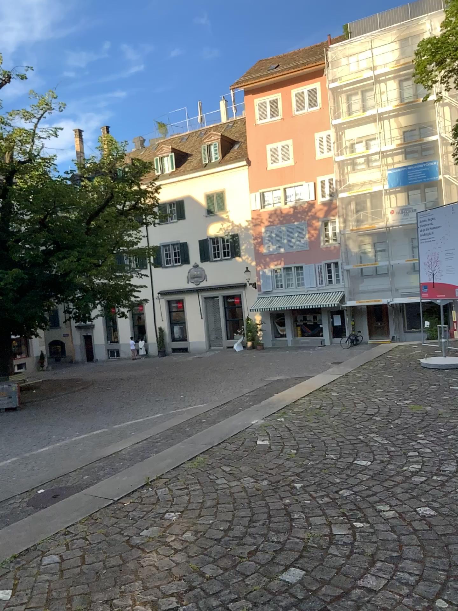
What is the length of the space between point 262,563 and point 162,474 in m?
1.43

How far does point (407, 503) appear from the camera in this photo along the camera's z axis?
2910mm

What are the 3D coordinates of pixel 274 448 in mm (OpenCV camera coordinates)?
(371, 1199, 4086)

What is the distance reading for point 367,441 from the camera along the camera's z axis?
13.5 ft

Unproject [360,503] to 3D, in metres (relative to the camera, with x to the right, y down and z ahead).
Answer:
(0.76, 1.18, 2.95)

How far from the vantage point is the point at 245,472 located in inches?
142

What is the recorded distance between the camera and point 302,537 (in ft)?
8.56

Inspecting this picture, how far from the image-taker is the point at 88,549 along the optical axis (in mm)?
2656

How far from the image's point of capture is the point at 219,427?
488 centimetres

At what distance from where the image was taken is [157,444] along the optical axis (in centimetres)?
460

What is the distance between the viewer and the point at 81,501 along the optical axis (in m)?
3.24

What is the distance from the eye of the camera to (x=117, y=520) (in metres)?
2.97

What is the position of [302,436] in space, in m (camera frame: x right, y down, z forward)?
(0.64, 1.18, 4.38)

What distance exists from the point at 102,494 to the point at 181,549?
0.95m
